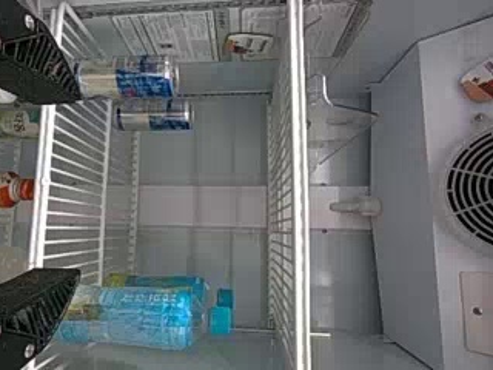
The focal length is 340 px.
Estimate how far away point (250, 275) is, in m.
0.669
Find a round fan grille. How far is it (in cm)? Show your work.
Pixel: (481, 181)
Edges: (481, 133), (481, 247)
Span in pixels = 247 - 133 = 114 px
True span ≈ 14.0 cm
Distance = focal length × true span / span in pixels = 340 × 14.0 / 114 = 41.8 cm
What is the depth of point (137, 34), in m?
0.492
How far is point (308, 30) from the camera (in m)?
0.466
